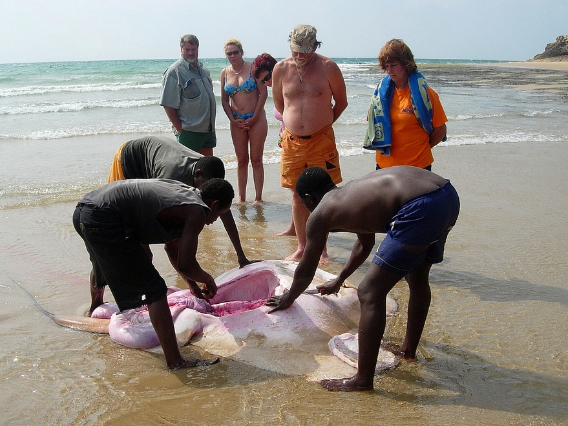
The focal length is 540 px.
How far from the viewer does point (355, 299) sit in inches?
155

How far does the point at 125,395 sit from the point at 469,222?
179 inches

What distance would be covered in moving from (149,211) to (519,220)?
4739 mm

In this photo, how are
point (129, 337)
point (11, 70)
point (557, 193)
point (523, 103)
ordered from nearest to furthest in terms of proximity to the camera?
point (129, 337) < point (557, 193) < point (523, 103) < point (11, 70)

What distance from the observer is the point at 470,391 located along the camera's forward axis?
3160mm

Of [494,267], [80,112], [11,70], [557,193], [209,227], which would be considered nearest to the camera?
[494,267]

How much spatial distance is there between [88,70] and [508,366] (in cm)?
3985

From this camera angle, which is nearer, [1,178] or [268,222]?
[268,222]

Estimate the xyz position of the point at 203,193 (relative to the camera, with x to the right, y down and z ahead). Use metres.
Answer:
(-0.50, -0.12, 3.37)

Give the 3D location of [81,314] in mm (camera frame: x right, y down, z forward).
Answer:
(-1599, 799, 4232)

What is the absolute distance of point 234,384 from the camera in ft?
10.6

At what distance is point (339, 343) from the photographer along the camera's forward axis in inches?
138

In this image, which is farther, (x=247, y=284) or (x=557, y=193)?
(x=557, y=193)

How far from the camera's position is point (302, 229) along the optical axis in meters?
5.15

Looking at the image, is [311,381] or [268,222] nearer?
[311,381]

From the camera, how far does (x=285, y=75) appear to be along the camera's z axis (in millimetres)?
5055

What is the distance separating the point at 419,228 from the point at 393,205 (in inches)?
7.5

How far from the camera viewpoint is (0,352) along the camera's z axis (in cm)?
358

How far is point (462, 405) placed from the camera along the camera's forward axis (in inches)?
119

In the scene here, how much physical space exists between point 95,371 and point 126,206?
107 cm

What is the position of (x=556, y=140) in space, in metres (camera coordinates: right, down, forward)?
(5.99, -1.59, 11.92)

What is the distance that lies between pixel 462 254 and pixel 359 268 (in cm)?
112

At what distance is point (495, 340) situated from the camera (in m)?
3.74
